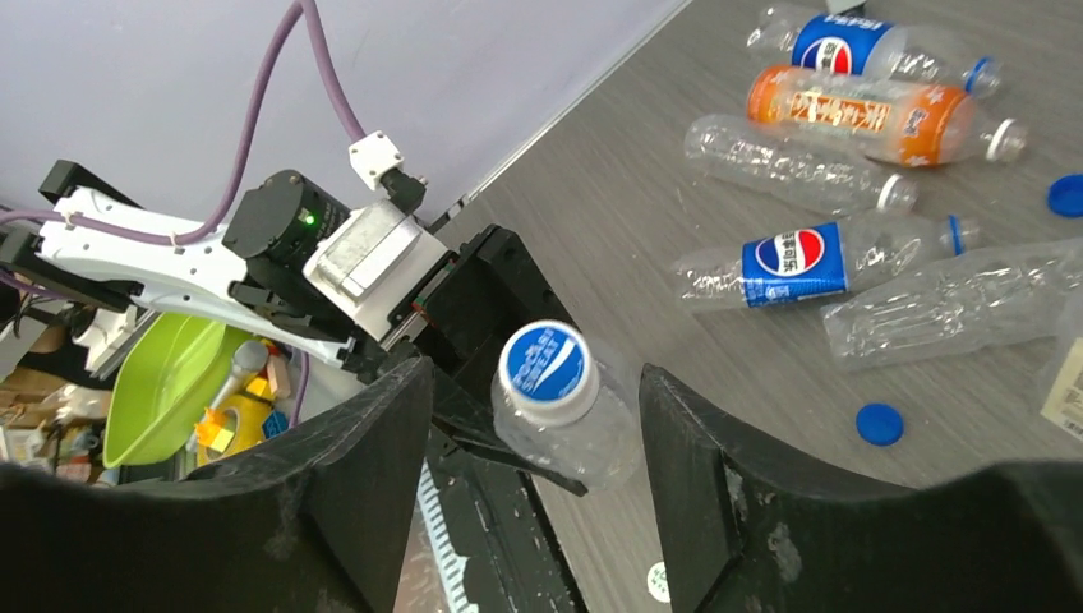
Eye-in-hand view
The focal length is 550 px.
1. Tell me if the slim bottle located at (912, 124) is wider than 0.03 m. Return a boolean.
True
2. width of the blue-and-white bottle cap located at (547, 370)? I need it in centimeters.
2.8
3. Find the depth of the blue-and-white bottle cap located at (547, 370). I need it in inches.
6.7
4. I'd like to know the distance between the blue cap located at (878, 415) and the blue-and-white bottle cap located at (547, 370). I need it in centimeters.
34.6
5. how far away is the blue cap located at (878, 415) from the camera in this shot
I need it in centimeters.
40.6
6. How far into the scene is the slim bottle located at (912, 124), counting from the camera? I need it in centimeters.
43.1
